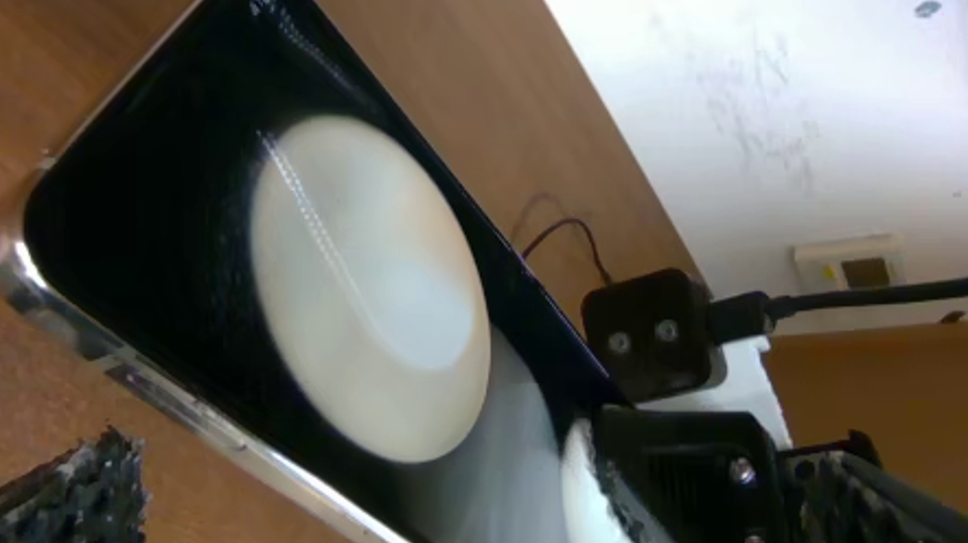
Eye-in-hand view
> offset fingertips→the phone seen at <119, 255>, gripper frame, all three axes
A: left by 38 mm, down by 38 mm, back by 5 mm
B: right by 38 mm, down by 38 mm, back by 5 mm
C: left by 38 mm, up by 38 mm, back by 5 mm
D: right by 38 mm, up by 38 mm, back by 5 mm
C
